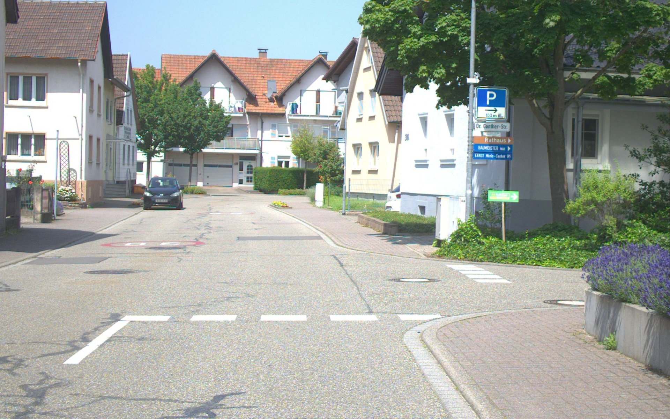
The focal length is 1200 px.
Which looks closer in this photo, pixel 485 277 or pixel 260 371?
pixel 260 371

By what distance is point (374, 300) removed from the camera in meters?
14.8

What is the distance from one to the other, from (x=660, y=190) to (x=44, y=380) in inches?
772

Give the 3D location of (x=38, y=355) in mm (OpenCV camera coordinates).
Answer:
(-2500, 1268, 10168)

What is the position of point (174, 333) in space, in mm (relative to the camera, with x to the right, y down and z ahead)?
(-1509, 1220, 11410)

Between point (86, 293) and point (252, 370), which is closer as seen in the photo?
point (252, 370)

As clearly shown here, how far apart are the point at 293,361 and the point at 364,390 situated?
1.29 m

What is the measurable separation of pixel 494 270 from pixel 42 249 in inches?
387

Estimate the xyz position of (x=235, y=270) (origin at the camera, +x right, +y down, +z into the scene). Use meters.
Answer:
(-1.56, 1.04, 19.28)

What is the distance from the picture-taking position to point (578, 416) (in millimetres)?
7590

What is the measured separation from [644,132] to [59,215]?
18016mm

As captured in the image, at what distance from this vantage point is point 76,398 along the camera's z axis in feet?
26.8

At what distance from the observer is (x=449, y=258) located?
22.6 metres

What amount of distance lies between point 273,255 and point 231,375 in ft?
45.4

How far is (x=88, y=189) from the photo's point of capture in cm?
5079

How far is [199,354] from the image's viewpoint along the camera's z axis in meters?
10.2

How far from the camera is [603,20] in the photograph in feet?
71.0

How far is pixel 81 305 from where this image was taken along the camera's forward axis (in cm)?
1406

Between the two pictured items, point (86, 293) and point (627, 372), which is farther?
point (86, 293)

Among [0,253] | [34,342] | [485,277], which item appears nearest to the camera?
[34,342]

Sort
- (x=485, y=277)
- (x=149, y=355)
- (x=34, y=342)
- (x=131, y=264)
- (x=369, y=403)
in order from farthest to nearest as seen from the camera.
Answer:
(x=131, y=264)
(x=485, y=277)
(x=34, y=342)
(x=149, y=355)
(x=369, y=403)

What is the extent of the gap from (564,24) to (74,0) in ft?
122

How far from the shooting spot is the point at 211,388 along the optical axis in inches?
339
